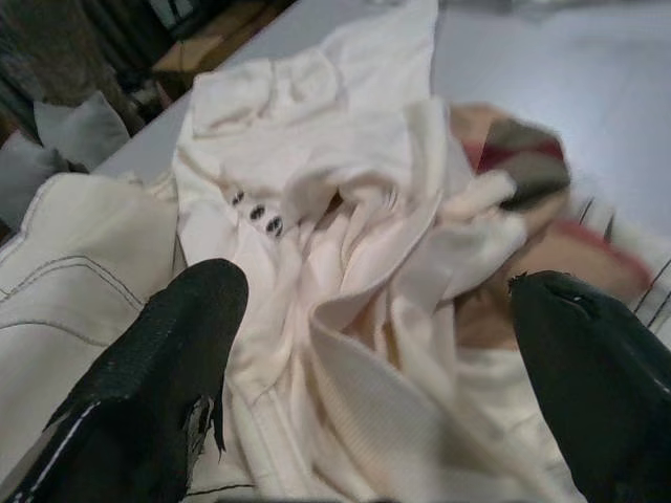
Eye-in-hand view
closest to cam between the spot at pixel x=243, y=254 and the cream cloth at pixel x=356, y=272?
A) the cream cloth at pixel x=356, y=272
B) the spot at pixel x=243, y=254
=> A
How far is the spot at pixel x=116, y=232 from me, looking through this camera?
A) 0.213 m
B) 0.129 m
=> A
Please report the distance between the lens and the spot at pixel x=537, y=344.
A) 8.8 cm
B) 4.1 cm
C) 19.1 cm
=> A
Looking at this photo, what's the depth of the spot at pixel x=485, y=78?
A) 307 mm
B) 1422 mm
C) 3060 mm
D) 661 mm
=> A
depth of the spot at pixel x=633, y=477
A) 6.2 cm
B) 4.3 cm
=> A
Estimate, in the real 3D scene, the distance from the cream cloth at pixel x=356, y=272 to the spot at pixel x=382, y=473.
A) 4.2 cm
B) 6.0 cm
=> B
